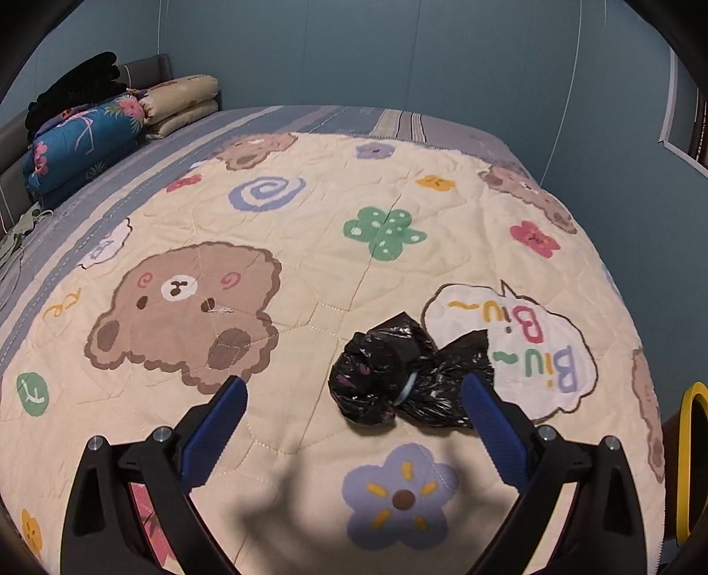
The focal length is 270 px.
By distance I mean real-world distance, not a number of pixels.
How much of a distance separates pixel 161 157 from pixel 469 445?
3.650 ft

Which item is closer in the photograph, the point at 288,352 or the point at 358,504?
the point at 358,504

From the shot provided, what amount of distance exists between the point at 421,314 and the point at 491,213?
22.9cm

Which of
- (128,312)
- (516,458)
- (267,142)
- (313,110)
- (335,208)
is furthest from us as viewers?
(313,110)

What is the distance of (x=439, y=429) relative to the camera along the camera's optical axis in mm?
172

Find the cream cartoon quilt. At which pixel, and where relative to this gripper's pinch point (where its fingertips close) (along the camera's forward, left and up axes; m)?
(309, 248), offset (0.160, 0.047, 0.092)

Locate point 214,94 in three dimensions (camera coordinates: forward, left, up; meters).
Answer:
(1.191, 0.885, 1.319)

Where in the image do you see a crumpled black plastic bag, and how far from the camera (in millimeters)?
(409, 373), 175 millimeters

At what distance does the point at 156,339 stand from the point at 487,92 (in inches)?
63.72

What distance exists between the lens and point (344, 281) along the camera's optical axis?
0.856 ft

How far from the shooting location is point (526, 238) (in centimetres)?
31.9

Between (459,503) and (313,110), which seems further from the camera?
(313,110)

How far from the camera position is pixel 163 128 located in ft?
3.04

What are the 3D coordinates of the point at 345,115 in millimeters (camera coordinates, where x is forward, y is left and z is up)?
(1012, 35, 830)

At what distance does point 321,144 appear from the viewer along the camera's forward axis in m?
0.49

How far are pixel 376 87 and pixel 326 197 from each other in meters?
1.28

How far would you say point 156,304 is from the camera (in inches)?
9.04

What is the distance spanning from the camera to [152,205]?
1.173 feet

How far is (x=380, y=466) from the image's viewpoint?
155 mm
